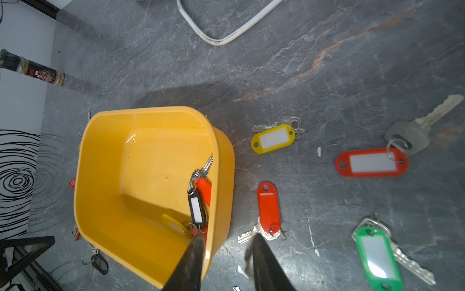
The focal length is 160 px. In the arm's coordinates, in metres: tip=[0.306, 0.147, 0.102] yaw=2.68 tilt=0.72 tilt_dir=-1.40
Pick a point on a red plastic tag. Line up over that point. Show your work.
Red plastic tag: at (367, 163)
Spot straight below the gripper: (268, 203)
Error right in the picture ~ 0.086 m
Error up in the picture ~ 0.042 m
Picture right, in the arm's axes = (cos(yaw), sin(yaw)) = (cos(2.68), sin(2.68)) = (-0.895, 0.445)
Picture up, in the arm's axes = (-sin(yaw), cos(yaw)) = (-0.445, -0.895)
Move = error right * picture right + error up * picture up = 0.086 * (-0.895, 0.445) + 0.042 * (-0.445, -0.895) = (-0.096, 0.001) m
New position = tip + move = (0.306, 0.147) + (-0.096, 0.001) = (0.210, 0.148) m
Length of the move = sqrt((-0.096)**2 + 0.001**2) = 0.096 m
Lined up before the move (within 0.02 m)? 0.096 >= 0.02, so no
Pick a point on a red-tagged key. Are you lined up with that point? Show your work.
Red-tagged key: at (267, 193)
Spot straight below the gripper: (268, 203)
Error right in the picture ~ -0.002 m
Error up in the picture ~ 0.010 m
Picture right, in the arm's axes = (cos(yaw), sin(yaw)) = (cos(2.68), sin(2.68)) = (-0.895, 0.445)
Picture up, in the arm's axes = (-sin(yaw), cos(yaw)) = (-0.445, -0.895)
Move = error right * picture right + error up * picture up = -0.002 * (-0.895, 0.445) + 0.010 * (-0.445, -0.895) = (-0.003, -0.010) m
New position = tip + move = (0.306, 0.147) + (-0.003, -0.010) = (0.303, 0.137) m
Length of the move = sqrt((-0.003)**2 + (-0.010)**2) = 0.010 m
Lined up (within 0.02 m)? 0.010 < 0.02, so yes
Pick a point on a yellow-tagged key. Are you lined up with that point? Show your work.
Yellow-tagged key: at (276, 137)
Spot straight below the gripper: (268, 203)
Error right in the picture ~ 0.010 m
Error up in the picture ~ 0.067 m
Picture right, in the arm's axes = (cos(yaw), sin(yaw)) = (cos(2.68), sin(2.68)) = (-0.895, 0.445)
Picture up, in the arm's axes = (-sin(yaw), cos(yaw)) = (-0.445, -0.895)
Move = error right * picture right + error up * picture up = 0.010 * (-0.895, 0.445) + 0.067 * (-0.445, -0.895) = (-0.039, -0.056) m
New position = tip + move = (0.306, 0.147) + (-0.039, -0.056) = (0.267, 0.091) m
Length of the move = sqrt((-0.039)**2 + (-0.056)**2) = 0.068 m
Lined up (within 0.02 m)? 0.068 >= 0.02, so no
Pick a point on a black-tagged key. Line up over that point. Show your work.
Black-tagged key: at (197, 211)
Spot straight below the gripper: (268, 203)
Error right in the picture ~ -0.089 m
Error up in the picture ~ -0.018 m
Picture right, in the arm's axes = (cos(yaw), sin(yaw)) = (cos(2.68), sin(2.68)) = (-0.895, 0.445)
Picture up, in the arm's axes = (-sin(yaw), cos(yaw)) = (-0.445, -0.895)
Move = error right * picture right + error up * picture up = -0.089 * (-0.895, 0.445) + (-0.018) * (-0.445, -0.895) = (0.088, -0.023) m
New position = tip + move = (0.306, 0.147) + (0.088, -0.023) = (0.394, 0.124) m
Length of the move = sqrt(0.088**2 + (-0.023)**2) = 0.091 m
Lined up before the move (within 0.02 m)? 0.091 >= 0.02, so no
